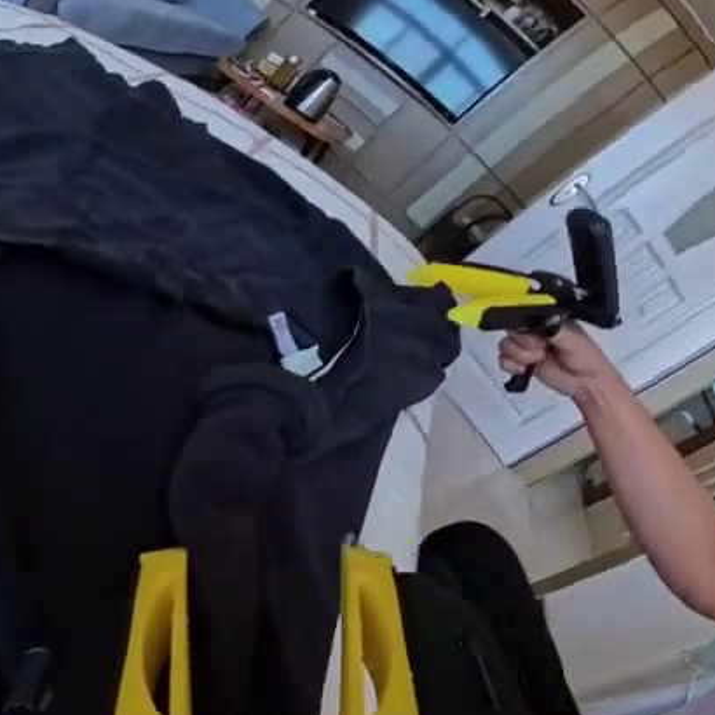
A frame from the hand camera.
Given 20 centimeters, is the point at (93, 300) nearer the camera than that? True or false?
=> false
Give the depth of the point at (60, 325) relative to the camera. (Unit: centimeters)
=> 21.6 centimeters
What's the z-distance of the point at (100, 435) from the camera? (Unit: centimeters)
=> 19.1 centimeters
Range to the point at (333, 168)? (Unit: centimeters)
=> 351.9 centimeters
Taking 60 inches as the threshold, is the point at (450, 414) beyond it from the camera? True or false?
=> true
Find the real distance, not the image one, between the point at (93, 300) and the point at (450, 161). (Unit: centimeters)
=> 370.6 centimeters
